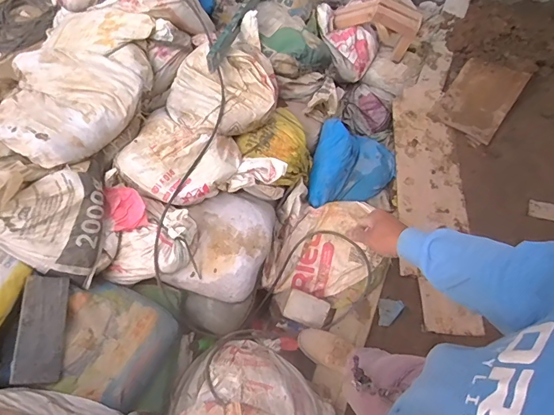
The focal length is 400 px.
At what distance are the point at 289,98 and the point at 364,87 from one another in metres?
0.622

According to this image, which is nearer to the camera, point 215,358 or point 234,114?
point 215,358

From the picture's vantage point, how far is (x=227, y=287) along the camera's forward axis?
52.56 inches

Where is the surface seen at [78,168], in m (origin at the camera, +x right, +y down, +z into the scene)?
(-0.607, -0.120, 1.262)

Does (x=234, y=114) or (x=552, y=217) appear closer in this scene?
(x=234, y=114)

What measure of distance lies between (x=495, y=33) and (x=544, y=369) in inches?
104.30

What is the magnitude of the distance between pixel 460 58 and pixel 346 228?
1.385 m

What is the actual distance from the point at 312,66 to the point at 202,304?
108.9cm

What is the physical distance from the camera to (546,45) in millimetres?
2228

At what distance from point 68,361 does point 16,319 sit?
7.01 inches

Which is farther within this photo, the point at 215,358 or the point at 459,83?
the point at 459,83

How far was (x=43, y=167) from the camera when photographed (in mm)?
1247

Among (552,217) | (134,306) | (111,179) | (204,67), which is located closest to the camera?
(134,306)

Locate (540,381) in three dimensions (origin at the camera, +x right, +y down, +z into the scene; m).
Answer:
(0.158, 0.104, 0.238)

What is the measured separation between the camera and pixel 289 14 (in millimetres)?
1849

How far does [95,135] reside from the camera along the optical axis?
1273mm

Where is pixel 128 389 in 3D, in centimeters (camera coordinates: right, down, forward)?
(-40.4, 49.7, 111.9)

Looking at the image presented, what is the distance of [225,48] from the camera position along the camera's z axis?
5.016ft

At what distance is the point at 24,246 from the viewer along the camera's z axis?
1.176m

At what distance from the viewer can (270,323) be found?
1.640 meters

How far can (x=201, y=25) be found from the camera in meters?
1.562

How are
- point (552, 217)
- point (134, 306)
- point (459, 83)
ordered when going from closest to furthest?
1. point (134, 306)
2. point (552, 217)
3. point (459, 83)

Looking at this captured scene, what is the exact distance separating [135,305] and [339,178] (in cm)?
94.0
